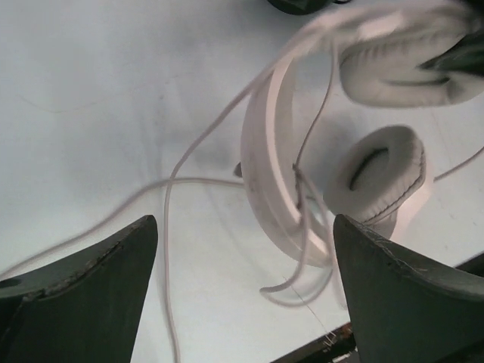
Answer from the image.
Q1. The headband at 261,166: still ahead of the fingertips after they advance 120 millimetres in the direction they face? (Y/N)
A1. N

